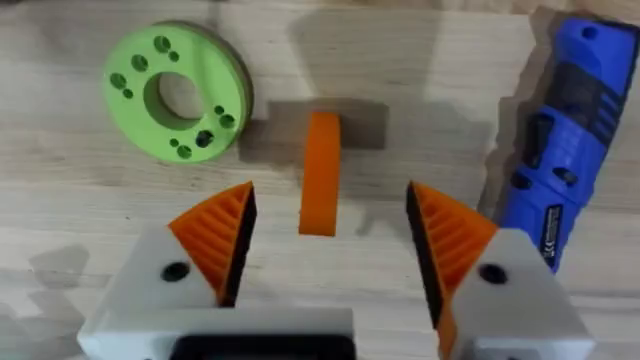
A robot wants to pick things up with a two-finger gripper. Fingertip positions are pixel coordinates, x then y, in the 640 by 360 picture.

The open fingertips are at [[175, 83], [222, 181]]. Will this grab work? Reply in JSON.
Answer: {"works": true}

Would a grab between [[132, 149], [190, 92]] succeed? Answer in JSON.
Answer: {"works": true}

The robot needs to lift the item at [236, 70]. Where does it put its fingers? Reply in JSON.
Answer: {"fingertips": [[186, 98], [236, 158]]}

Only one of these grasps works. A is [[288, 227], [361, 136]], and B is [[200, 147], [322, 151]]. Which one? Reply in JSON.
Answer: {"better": "A", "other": "slips"}

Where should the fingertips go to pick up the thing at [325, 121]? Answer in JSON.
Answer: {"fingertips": [[284, 172], [357, 179]]}

